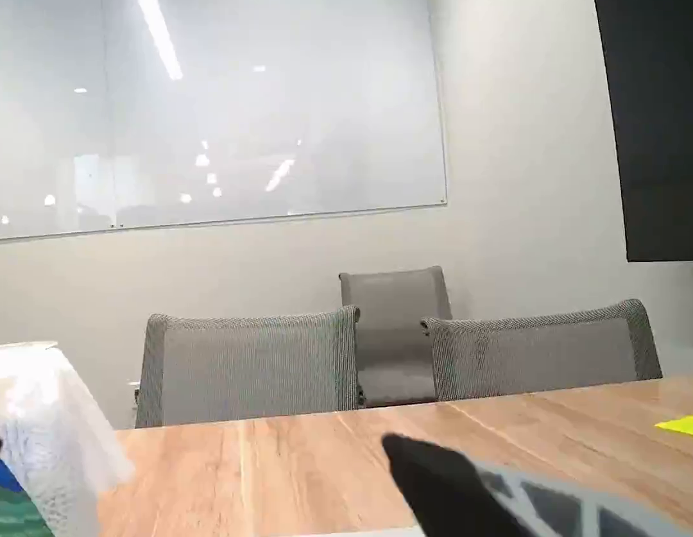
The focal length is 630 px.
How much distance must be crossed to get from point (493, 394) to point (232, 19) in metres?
2.218

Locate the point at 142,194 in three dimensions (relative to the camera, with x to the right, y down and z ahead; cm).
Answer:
(-88.6, -34.4, 269.3)

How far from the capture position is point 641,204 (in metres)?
1.404

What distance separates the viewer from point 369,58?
2.858 metres

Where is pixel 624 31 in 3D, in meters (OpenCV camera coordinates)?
(0.596, -0.497, 1.376)

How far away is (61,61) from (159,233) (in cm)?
92.4

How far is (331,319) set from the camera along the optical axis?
3.879 feet

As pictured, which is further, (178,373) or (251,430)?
(178,373)

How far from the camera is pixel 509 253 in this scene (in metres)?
2.358

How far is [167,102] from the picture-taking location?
2718 millimetres

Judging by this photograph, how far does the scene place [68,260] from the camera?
8.639 feet

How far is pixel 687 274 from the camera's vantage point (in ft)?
4.813

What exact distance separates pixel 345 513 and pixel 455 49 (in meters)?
2.363

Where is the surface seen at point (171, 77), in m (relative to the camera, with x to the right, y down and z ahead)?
(-0.754, -0.875, 2.722)

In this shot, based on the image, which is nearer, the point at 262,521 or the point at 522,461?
the point at 262,521

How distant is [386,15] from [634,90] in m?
1.737

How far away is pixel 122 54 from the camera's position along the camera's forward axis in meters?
2.688

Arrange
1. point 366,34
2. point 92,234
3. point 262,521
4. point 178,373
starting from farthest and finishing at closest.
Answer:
point 366,34 > point 92,234 > point 178,373 > point 262,521

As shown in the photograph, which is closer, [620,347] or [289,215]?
[620,347]

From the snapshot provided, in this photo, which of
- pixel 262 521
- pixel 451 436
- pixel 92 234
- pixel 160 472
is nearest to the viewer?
pixel 262 521

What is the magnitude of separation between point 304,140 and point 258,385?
1811mm

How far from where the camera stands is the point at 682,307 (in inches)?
58.55

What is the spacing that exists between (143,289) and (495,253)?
1466 mm
